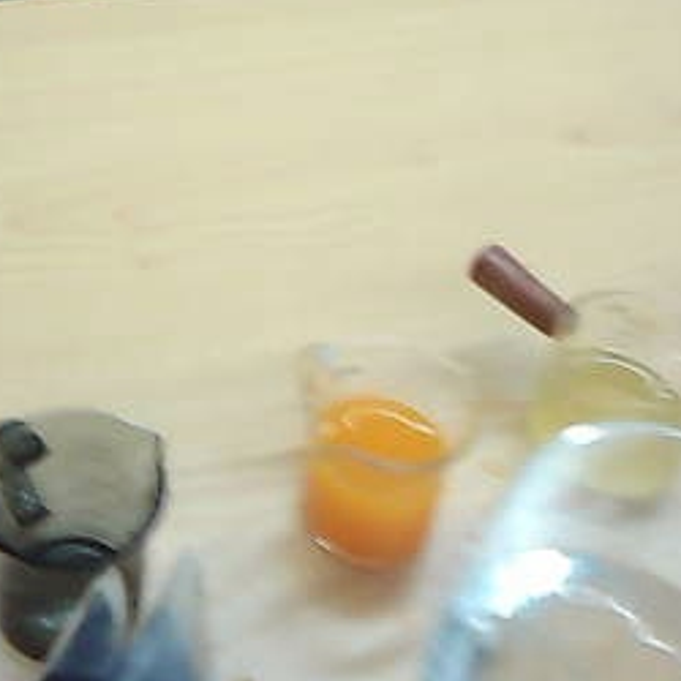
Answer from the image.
The span of the orange juice located at (374, 467) from edge to edge is 1.8 inches.
